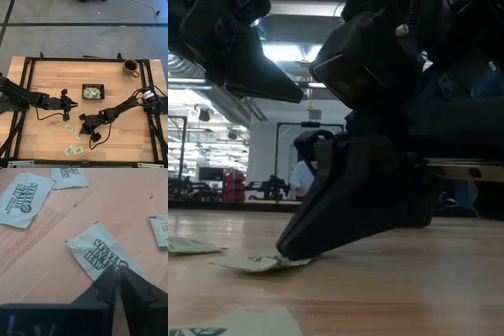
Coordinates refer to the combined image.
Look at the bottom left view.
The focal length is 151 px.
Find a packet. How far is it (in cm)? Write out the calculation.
Location: (97, 254)
Edges: (89, 276), (122, 247)
Size in pixels = sqrt((122 - 89)^2 + (276 - 247)^2) = 44 px
Actual size ≈ 2.6 cm
Distance from the camera = focal length * actual size / size in pixels = 151 * 2.6 / 44 = 8.9 cm
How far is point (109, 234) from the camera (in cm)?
9.2
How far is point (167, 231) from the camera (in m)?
0.097
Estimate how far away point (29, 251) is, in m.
0.081
